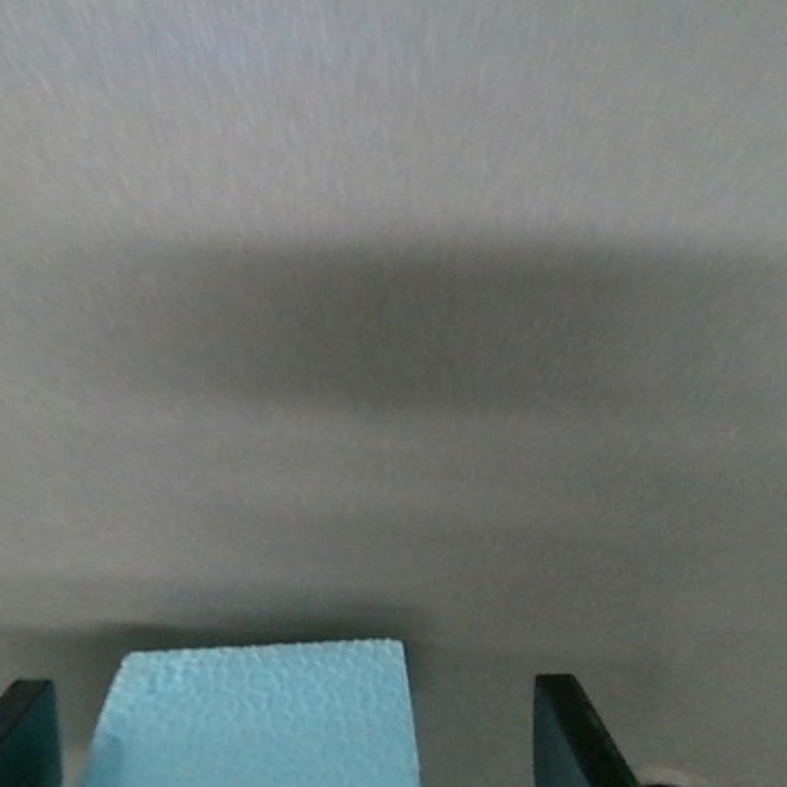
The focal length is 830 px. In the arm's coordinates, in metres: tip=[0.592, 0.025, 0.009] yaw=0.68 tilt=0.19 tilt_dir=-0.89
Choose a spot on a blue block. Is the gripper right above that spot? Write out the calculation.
Blue block: pixel (247, 760)
Spot straight below the gripper: (303, 692)
Offset right in the picture ≈ -0.007 m
Offset up in the picture ≈ 0.012 m, ignoring height (the point only appears below the landing spot because of the viewpoint)
Picture right, in the arm's axes = (cos(yaw), sin(yaw)) = (cos(0.68), sin(0.68)) = (0.778, 0.629)
Picture up, in the arm's axes = (-sin(yaw), cos(yaw)) = (-0.629, 0.778)
Move = offset right × picture right + offset up × picture up = -0.007 × (0.778, 0.629) + 0.012 × (-0.629, 0.778) = (-0.013, 0.005) m
Target = tip + move = (0.592, 0.025) + (-0.013, 0.005) = (0.579, 0.030) m
Length of the move = √((-0.013)² + 0.005²) = 0.014 m
Lined up (within 0.02 m)? 0.014 < 0.02, so yes
